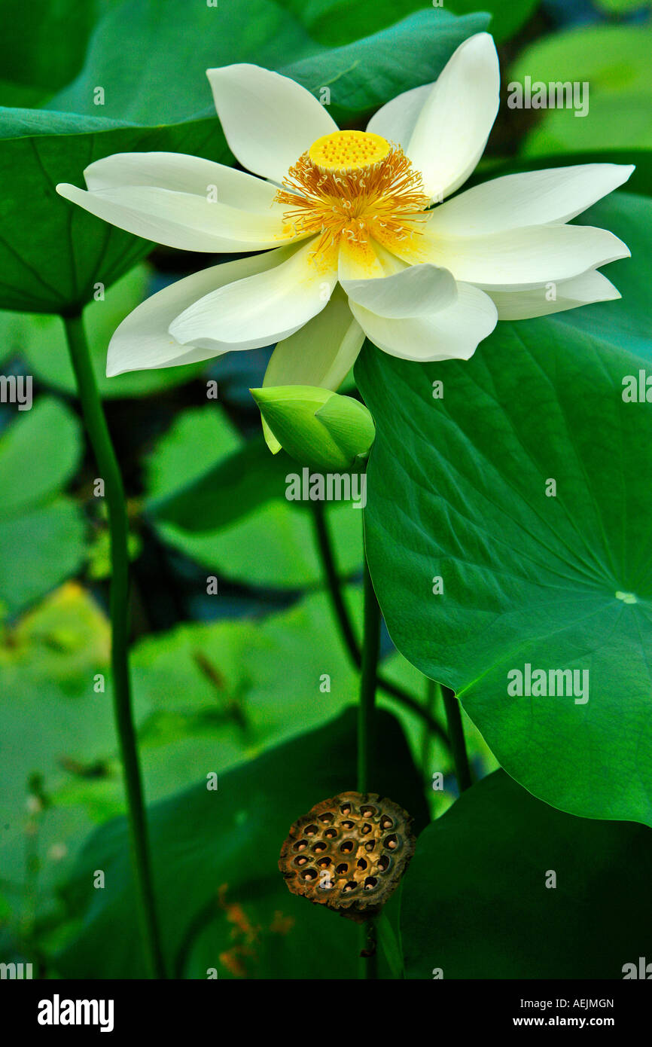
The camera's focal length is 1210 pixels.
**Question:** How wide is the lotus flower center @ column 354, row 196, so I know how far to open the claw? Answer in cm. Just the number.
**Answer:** 7.0

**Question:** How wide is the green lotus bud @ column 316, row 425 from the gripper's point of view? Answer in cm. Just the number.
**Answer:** 3.0

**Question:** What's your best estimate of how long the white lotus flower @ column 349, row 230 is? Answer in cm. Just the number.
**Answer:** 24.9

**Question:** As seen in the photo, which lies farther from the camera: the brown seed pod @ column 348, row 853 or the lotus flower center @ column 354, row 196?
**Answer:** lotus flower center

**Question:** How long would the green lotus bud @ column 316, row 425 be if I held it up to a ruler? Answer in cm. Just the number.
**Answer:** 5.1

